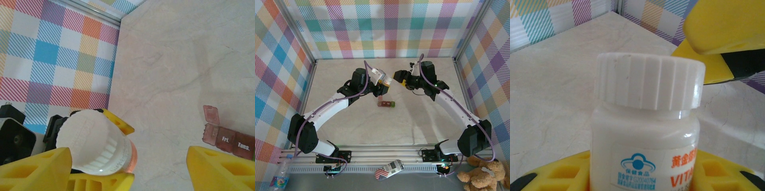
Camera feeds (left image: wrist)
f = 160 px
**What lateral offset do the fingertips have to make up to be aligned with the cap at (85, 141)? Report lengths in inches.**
1.1 in to the left

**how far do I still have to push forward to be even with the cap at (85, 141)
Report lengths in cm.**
1.2 cm

